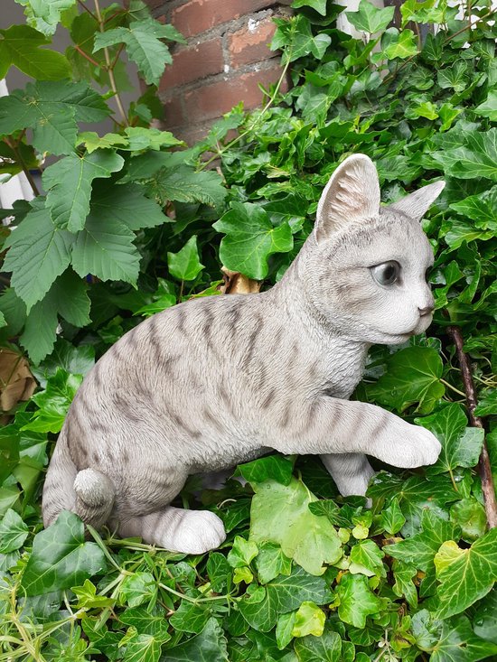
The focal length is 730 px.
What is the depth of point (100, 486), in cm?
50.8
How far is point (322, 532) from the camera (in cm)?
51.4
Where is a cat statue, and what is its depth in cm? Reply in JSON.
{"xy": [254, 377], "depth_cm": 51.2}
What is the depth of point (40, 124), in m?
0.638
